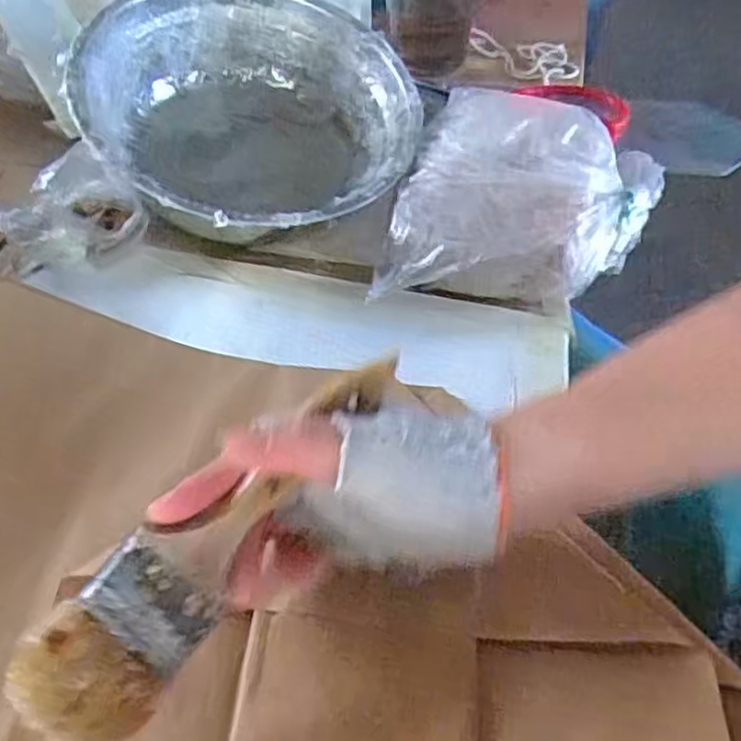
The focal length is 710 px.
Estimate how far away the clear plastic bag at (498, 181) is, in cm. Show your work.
Edges: (397, 194), (661, 192)
Physical span ≈ 17.5 cm
Span in the image = sqrt((661 - 397)^2 + (194 - 192)^2) = 264 px
Distance = focal length * physical span / span in the image = 710 * 17.5 / 264 = 47.1 cm
